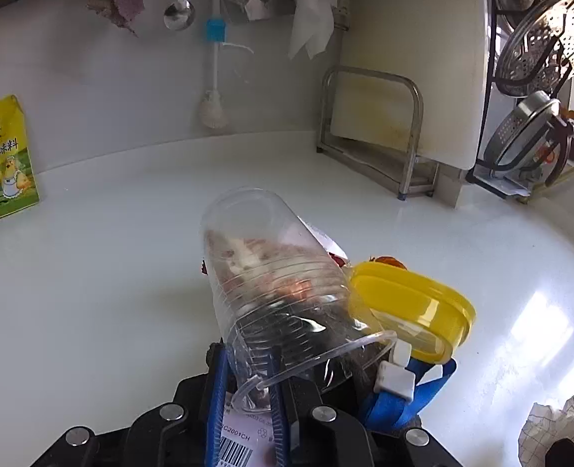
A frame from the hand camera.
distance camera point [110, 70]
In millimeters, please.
343 millimeters.
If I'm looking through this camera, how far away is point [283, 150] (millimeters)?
539 millimeters.
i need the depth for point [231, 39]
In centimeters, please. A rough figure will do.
40 centimeters.
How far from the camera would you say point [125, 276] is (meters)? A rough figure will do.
0.23 meters.
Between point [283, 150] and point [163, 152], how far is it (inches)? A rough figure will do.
8 inches.
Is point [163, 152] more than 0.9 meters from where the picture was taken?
No.
